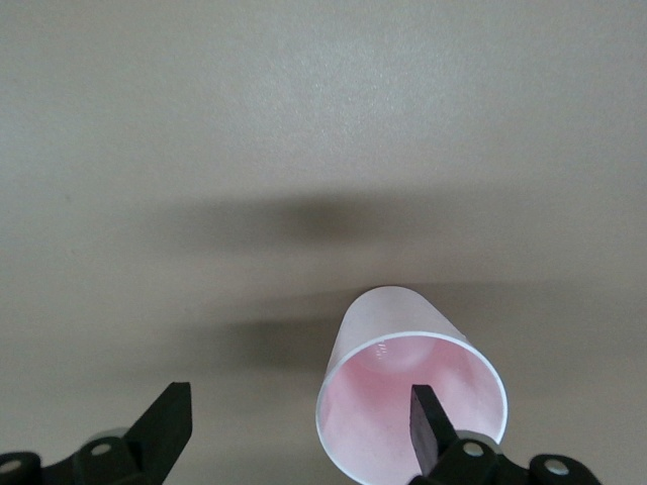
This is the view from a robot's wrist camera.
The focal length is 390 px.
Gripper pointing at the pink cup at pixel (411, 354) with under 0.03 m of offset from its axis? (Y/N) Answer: N
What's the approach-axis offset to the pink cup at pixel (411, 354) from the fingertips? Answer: 75 mm
